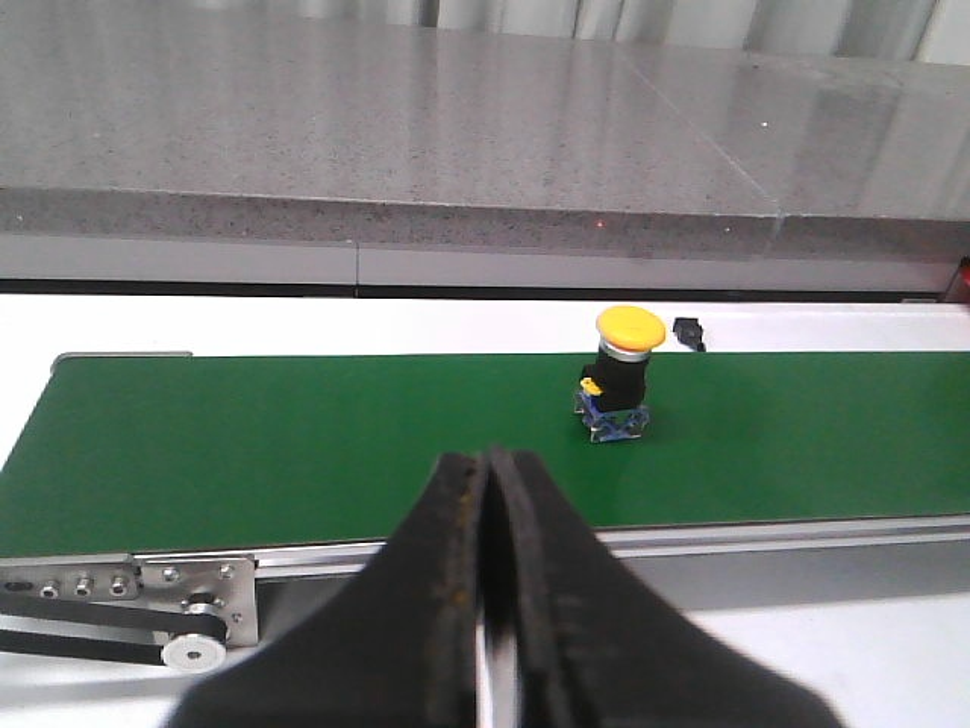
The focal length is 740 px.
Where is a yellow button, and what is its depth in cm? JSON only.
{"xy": [628, 326], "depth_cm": 40.6}
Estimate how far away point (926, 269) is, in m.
0.727
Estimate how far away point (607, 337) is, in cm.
40.1
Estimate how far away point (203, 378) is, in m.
0.445
